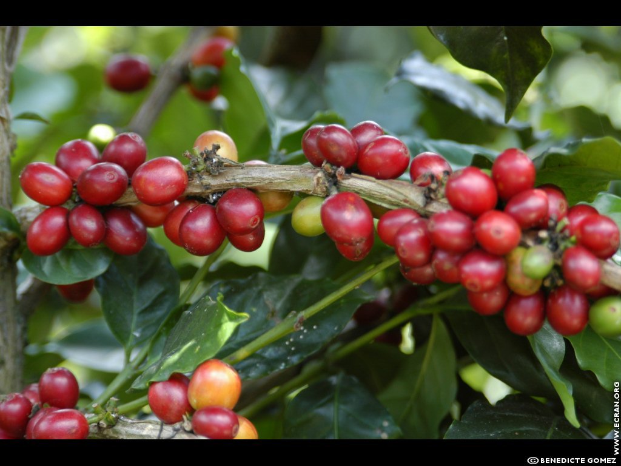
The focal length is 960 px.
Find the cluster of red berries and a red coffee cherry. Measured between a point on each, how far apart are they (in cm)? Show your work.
Cluster of red berries: pixel (100, 195), depth ≈ 27.1 cm
Red coffee cherry: pixel (61, 425), depth ≈ 24.9 cm
Offset in the image plane ≈ 6.1 cm
Depth offset = 27.1 − 24.9 = 2.2 cm
Distance = √(offset in the image plane² + depth offset²) = √(6.1² + 2.2²) = 6.5 cm
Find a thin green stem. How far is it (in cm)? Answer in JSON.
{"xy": [305, 315], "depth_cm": 26.8}
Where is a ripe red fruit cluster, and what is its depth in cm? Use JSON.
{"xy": [205, 401], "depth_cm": 24.7}
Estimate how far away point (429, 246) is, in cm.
23.6
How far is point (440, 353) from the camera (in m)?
0.324
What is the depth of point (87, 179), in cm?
26.9
